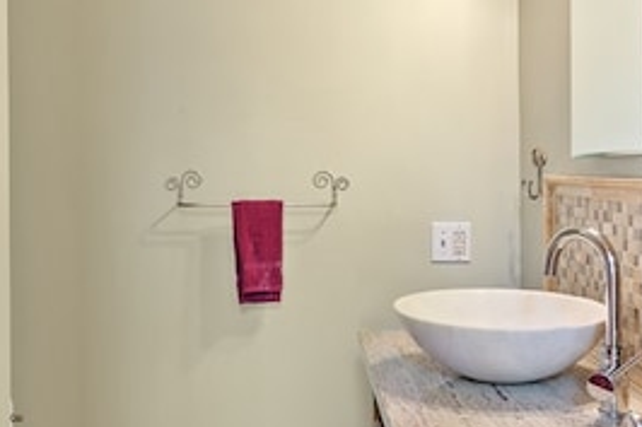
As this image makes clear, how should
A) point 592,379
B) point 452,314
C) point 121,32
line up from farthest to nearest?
point 121,32, point 452,314, point 592,379

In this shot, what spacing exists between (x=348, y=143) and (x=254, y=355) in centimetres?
70

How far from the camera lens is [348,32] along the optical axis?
7.74ft

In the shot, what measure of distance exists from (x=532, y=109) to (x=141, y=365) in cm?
139

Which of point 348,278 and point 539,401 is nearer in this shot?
point 539,401

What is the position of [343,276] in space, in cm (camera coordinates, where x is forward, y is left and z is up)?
(242, -7, -18)

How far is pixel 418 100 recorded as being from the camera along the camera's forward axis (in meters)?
2.39

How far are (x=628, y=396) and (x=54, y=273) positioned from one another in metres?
1.63

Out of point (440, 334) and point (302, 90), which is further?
point (302, 90)

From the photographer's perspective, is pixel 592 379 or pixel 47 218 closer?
pixel 592 379

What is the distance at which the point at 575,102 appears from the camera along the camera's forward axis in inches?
77.7

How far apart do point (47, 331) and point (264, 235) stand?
0.73 meters

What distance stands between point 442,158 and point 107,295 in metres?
1.10

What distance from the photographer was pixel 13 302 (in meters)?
2.39

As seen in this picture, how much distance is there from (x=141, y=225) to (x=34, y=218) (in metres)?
0.32

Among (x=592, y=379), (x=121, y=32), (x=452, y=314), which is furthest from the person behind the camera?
(x=121, y=32)

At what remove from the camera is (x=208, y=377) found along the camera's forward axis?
242cm

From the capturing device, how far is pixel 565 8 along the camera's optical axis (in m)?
2.04

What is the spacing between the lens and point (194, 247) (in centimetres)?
240

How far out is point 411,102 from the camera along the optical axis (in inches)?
94.0

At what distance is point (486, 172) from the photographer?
2418mm

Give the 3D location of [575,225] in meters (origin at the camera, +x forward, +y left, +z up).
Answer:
(1.99, -0.63, -0.03)

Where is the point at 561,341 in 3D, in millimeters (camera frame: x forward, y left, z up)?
(1519, -449, -236)
